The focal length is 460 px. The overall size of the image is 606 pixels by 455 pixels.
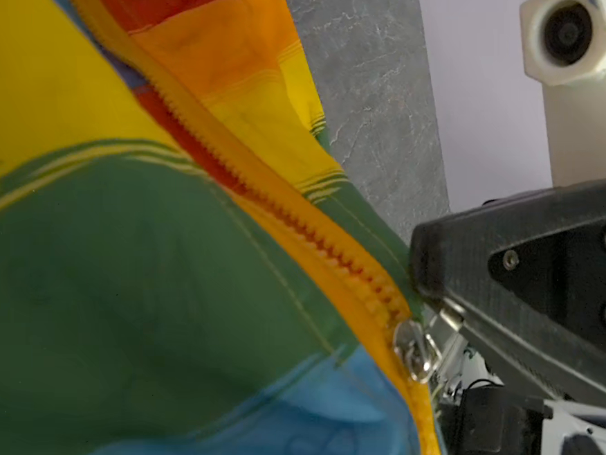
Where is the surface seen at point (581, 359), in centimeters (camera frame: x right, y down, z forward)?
(6.9, 3.1, 10.5)

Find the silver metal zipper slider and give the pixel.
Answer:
(418, 353)

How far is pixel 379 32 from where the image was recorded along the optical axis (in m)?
0.488

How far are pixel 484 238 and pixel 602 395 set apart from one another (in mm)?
51

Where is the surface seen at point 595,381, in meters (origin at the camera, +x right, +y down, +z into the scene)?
(0.073, 0.037, 0.104)

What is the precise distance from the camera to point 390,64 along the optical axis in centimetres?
50.3

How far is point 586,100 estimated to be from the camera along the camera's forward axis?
0.475ft

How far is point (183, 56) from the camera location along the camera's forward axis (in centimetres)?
24.2

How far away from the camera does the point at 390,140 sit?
496 millimetres

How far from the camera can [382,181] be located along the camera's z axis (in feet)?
1.570

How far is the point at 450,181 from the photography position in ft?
2.149

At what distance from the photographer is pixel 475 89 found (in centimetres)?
59.9
